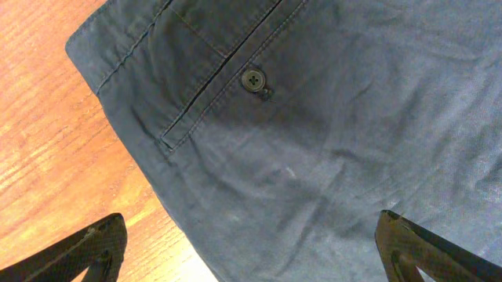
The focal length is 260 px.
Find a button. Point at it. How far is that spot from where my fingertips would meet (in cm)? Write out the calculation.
Where the fingertips would meet: pixel (248, 233), depth ~ 9.5 cm
Button: pixel (253, 77), depth ~ 16.5 cm
Forward = object depth - fingertip depth = 16.5 - 9.5 = 7.0 cm
Right of the fingertips ~ 0.3 cm
Down from the fingertips ~ -7.5 cm
Total distance = sqrt(forward**2 + right**2 + down**2) = sqrt(7.0**2 + 0.3**2 + (-7.5)**2) = 10.3 cm
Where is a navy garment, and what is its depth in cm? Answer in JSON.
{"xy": [276, 169], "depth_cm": 16.6}
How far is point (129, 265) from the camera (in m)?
0.19
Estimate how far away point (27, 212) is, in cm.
19.5
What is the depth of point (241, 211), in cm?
17.0
